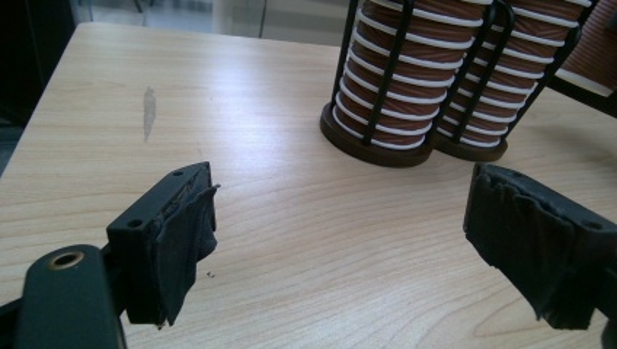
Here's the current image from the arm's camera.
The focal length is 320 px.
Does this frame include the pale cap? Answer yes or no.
No
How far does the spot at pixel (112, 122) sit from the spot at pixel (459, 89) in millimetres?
288
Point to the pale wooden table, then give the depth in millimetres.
(291, 218), 193 millimeters
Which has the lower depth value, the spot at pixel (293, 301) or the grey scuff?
spot at pixel (293, 301)
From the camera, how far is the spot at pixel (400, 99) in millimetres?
235
